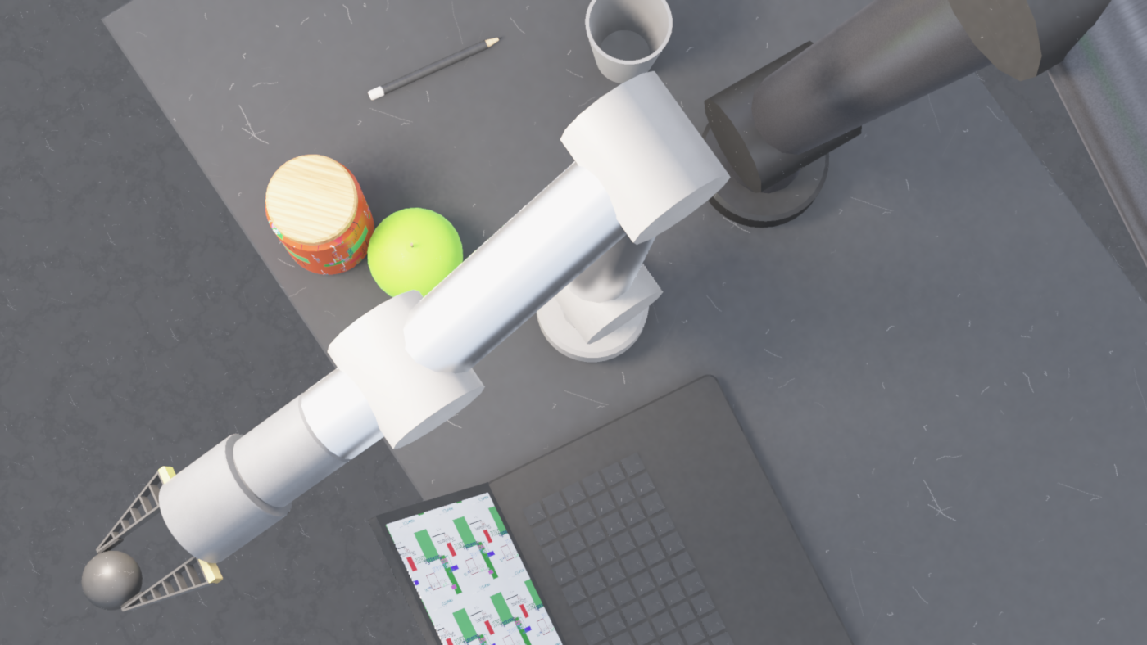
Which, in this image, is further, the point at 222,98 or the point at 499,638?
the point at 222,98

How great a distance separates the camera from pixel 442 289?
1.202m

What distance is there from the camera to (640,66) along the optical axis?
5.156 ft

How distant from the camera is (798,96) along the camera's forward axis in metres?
1.281

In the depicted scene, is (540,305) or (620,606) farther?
(620,606)

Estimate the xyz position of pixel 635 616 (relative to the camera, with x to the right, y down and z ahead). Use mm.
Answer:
(53, 251, 1556)

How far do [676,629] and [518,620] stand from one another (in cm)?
14.6

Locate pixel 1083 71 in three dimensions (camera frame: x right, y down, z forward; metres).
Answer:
(0.236, -0.116, 0.843)

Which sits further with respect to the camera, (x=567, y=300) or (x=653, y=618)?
(x=653, y=618)

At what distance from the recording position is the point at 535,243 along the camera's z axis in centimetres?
116.0

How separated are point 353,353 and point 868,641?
0.591m

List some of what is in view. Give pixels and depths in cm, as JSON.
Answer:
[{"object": "cup", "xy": [627, 35], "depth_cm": 164.9}, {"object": "ball", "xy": [111, 579], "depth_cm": 130.2}]

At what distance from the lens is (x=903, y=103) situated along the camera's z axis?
3.769ft

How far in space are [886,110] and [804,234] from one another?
44.5cm

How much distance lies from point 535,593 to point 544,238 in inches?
18.98

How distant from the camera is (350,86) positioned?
164.1 centimetres

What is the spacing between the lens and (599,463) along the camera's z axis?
1577 mm

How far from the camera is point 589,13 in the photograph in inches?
61.37
